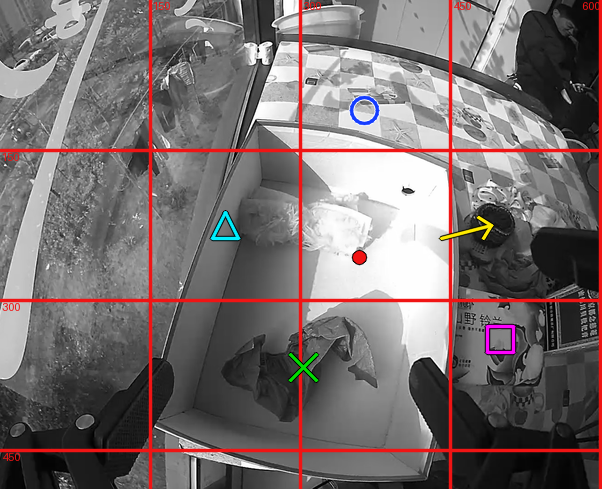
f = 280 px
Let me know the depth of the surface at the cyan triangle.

Close to 24.4 cm.

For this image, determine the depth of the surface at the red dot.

30.5 cm or so.

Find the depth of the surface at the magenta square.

Maybe 20.8 cm.

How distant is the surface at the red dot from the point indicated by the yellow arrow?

That's roughly 16.3 cm.

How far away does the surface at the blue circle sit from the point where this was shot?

Approximately 41.9 cm.

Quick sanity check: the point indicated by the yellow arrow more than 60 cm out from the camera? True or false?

False

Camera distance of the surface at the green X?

Its depth is about 22.8 cm.

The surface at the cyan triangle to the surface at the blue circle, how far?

Straight line: 31.8 cm.

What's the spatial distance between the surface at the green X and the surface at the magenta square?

The distance is about 19.1 cm.

